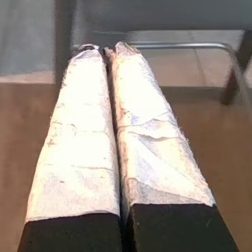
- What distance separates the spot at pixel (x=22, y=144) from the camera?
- Its depth is about 36.4 inches.
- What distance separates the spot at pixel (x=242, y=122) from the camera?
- Its depth is about 41.3 inches.
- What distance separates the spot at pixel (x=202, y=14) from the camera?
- Its depth is about 14.2 inches.
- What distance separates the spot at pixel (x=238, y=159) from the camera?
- Its depth is about 38.4 inches.
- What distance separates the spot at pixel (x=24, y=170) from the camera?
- Its depth is about 34.8 inches.
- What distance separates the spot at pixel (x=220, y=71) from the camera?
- Its depth is about 45.3 inches.
